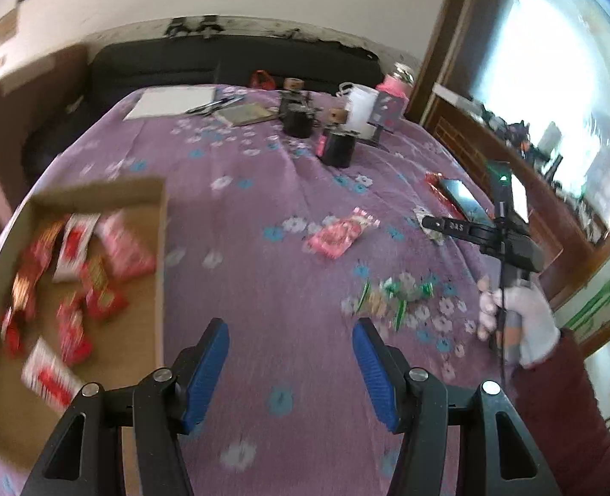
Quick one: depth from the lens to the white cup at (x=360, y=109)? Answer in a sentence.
Along the camera's viewing axis, the white cup at (x=360, y=109) is 47.6cm out.

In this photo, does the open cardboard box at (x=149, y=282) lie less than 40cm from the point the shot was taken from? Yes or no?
yes

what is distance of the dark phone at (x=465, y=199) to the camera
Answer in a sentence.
From the lens, the dark phone at (x=465, y=199) is about 45.1cm away.

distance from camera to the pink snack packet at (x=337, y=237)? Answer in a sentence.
The camera is separated from the pink snack packet at (x=337, y=237) by 29.6cm.

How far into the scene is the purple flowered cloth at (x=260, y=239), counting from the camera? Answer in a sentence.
As far as I can tell, the purple flowered cloth at (x=260, y=239) is 27.7cm from the camera.

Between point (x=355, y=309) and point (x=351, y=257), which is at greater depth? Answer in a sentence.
Of point (x=355, y=309) and point (x=351, y=257), the one with the larger depth is point (x=351, y=257).

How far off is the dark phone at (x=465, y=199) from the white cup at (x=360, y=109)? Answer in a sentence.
The distance of the white cup at (x=360, y=109) from the dark phone at (x=465, y=199) is about 27.7cm.

